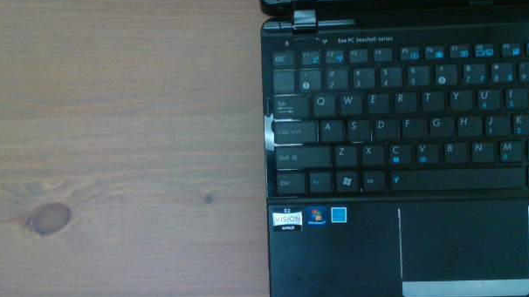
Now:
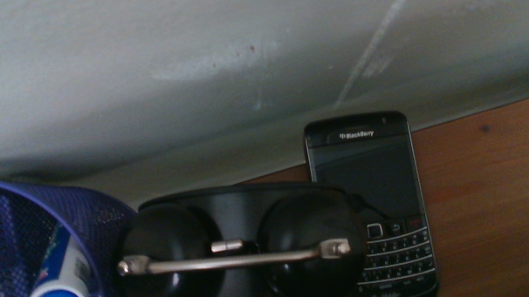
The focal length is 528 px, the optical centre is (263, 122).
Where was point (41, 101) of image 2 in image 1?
out of view
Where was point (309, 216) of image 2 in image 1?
out of view
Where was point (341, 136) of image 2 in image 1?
out of view
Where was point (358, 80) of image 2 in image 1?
out of view
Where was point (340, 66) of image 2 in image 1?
out of view
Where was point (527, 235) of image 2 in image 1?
out of view
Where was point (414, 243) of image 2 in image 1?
out of view
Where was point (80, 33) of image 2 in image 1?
out of view
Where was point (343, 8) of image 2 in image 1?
out of view
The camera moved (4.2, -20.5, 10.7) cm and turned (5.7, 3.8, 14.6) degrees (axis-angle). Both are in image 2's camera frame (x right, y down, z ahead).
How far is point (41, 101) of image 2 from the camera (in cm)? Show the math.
Match in image 1: out of view, so can't triangulate
Estimated depth ≈ 16.5 cm
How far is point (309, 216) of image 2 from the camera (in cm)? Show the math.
Match in image 1: out of view, so can't triangulate
Estimated depth ≈ 18.9 cm
